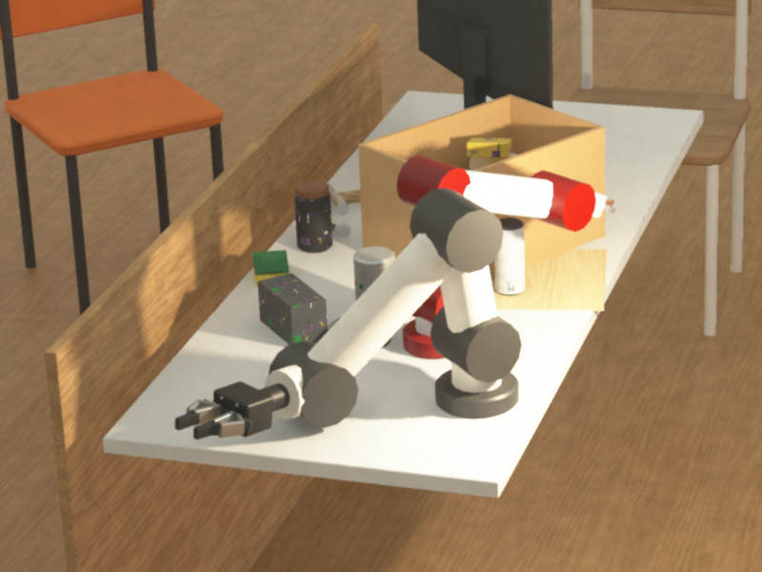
In the actual world, the box at 292,309 is how far from the monitor at 491,46? Tell me briefly.
roughly 0.95 m
How far is the sponge at 270,264 from me, looking through this camera? Answer in a sentence.
I'd say 4.57 m.
please estimate depth for point 288,299
Answer in a sentence.
Its depth is about 4.30 m.
Is the monitor at 491,46 farther from the camera than the box at 292,309, or is it the other way around? Answer in a sentence.
The farther one is the monitor.
The can at 511,258 — depth? Tell me briefly.
4.43 m.
